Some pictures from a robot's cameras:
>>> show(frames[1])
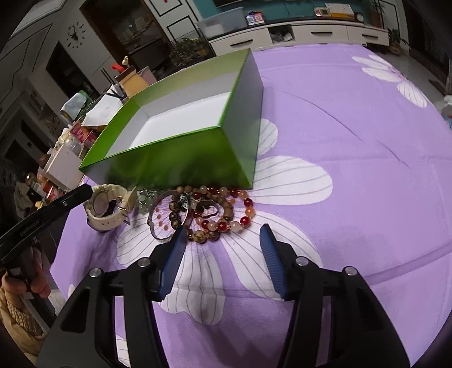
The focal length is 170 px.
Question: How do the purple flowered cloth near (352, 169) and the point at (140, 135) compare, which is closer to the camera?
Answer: The purple flowered cloth near (352, 169)

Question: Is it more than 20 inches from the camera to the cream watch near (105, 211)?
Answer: No

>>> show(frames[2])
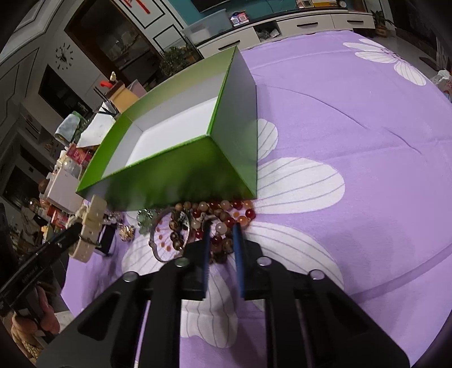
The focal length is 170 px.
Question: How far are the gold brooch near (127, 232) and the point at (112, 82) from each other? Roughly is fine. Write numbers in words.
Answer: Seventeen inches

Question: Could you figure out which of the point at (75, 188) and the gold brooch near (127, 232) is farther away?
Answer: The point at (75, 188)

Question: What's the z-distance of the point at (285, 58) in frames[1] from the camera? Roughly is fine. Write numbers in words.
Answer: Twelve inches

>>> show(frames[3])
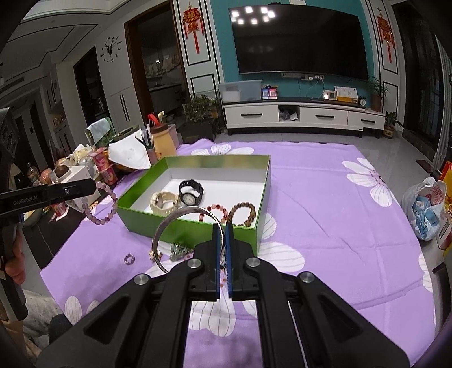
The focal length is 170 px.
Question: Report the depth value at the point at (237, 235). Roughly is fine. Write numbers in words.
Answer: Nine inches

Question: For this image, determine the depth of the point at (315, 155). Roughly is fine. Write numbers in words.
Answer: Nineteen inches

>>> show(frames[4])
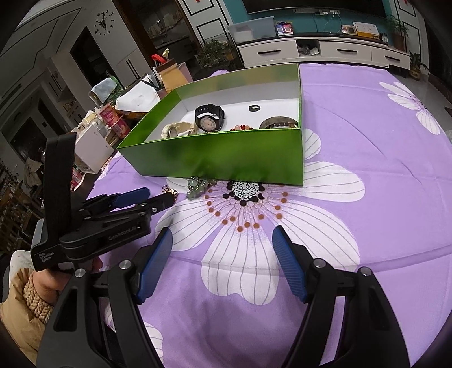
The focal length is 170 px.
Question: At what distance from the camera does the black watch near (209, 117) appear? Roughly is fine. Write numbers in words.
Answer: Eleven inches

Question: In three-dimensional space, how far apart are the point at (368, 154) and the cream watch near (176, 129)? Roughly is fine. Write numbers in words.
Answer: Twelve inches

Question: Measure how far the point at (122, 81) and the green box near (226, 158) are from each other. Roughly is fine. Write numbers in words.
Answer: One hundred thirty-one inches

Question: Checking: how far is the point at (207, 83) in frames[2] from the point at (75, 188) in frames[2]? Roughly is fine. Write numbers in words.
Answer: Nineteen inches

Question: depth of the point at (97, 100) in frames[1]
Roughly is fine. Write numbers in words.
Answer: Eighteen inches

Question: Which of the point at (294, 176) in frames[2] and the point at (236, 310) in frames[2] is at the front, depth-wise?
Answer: The point at (236, 310) in frames[2]

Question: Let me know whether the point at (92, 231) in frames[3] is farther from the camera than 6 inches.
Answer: Yes

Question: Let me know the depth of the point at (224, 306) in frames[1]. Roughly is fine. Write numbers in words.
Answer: Four inches

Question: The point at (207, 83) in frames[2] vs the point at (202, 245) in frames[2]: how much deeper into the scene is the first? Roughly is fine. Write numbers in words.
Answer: Six inches

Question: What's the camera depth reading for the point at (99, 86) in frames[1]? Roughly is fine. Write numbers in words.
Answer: Eighty-two inches

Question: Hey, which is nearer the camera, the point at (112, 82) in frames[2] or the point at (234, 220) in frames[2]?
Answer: The point at (234, 220) in frames[2]

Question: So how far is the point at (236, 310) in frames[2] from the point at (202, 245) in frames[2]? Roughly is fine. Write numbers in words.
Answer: Two inches

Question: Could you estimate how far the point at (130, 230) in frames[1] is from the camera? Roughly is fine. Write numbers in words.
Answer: Eight inches

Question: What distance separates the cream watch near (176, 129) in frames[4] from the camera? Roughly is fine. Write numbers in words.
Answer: Twelve inches

